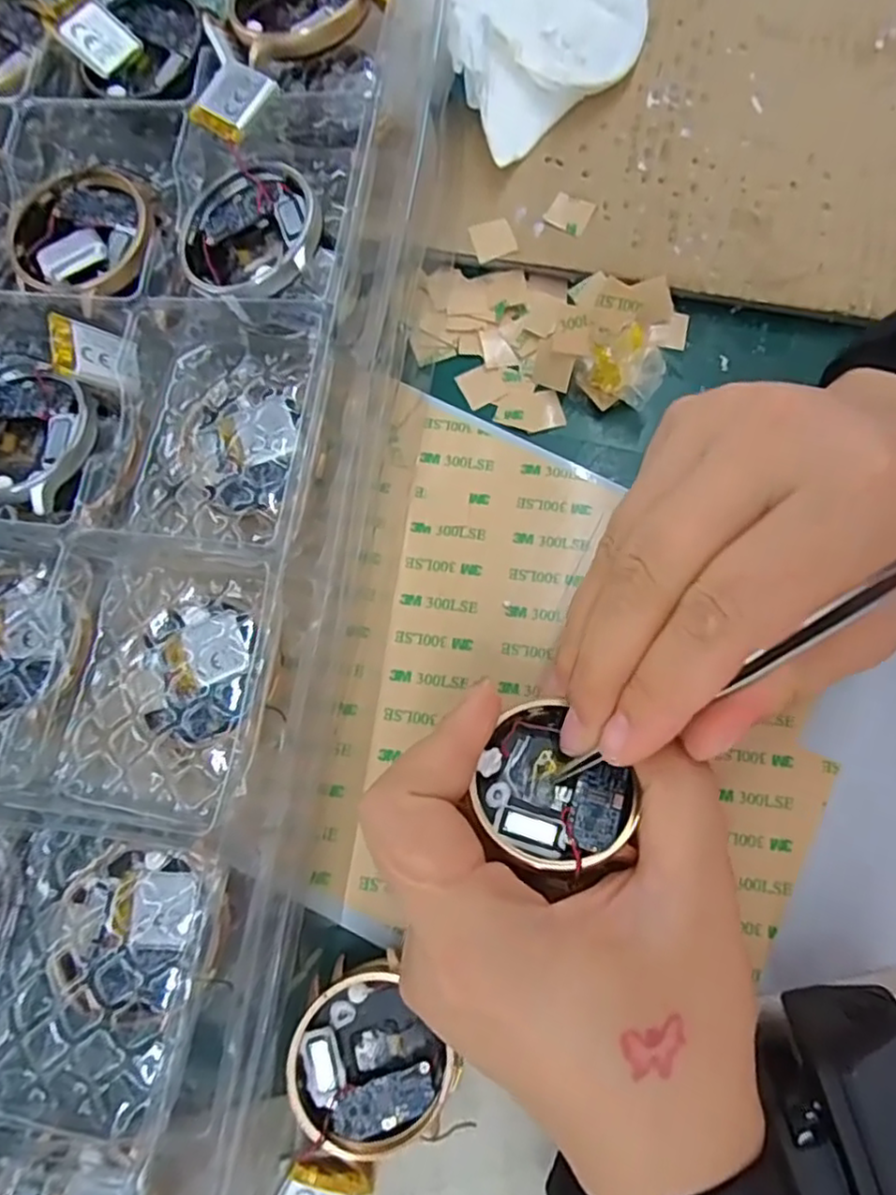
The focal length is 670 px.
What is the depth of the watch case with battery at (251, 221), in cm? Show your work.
Edge pixels: (182, 231), (322, 231)
Real size ≈ 4.1 cm
Size in pixels = 322 − 182 = 140 px
Distance from the camera = focal length × real size ÷ size in pixels = 670 × 4.1 ÷ 140 = 19.6 cm
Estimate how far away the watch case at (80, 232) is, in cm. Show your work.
Edge pixels: (7, 232), (152, 232)
Real size ≈ 4.5 cm
Size in pixels = 152 − 7 = 145 px
Distance from the camera = focal length × real size ÷ size in pixels = 670 × 4.5 ÷ 145 = 20.8 cm
